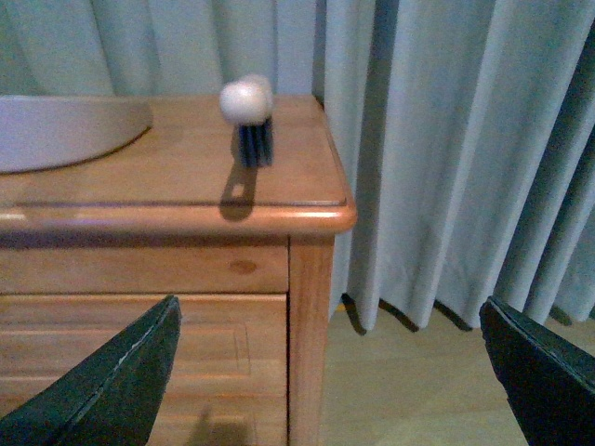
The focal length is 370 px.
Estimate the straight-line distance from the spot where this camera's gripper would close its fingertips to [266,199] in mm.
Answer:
208

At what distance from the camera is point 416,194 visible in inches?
29.66

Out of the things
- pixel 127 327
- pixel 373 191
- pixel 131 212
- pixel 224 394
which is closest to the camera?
pixel 127 327

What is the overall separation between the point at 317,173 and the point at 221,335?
0.186 meters

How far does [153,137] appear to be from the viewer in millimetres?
435

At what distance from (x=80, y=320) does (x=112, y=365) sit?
0.334 meters

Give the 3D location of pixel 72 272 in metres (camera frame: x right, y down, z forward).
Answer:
(-0.194, 0.039, 0.316)

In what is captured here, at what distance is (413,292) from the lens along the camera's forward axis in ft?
2.886

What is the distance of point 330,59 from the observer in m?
0.582

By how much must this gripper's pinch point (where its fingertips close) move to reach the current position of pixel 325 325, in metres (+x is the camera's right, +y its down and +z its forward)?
(0.020, 0.075, 0.265)

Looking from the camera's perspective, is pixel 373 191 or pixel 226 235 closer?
pixel 226 235

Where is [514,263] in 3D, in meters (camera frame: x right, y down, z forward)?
(0.489, 0.081, 0.828)

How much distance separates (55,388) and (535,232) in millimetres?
877

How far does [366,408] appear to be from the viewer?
0.814 metres

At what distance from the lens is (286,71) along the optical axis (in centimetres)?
63.6

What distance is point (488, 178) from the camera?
2.382 ft

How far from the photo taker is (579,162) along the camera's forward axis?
688mm

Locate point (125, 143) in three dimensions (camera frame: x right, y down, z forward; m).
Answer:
(-0.191, -0.093, 0.408)

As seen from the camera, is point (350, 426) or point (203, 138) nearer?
point (203, 138)

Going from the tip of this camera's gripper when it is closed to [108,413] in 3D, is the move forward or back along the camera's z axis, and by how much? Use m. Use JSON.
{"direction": "back", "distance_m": 0.031}

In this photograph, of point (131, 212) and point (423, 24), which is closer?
point (131, 212)

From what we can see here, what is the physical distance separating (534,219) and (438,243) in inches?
8.06

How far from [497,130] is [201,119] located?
52.2cm

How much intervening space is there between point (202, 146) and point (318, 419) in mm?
357

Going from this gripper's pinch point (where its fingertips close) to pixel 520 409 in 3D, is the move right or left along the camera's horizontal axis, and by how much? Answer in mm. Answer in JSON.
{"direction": "right", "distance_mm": 44}

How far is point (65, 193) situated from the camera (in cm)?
30.4

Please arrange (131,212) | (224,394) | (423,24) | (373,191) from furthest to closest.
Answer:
(373,191) > (423,24) > (224,394) > (131,212)
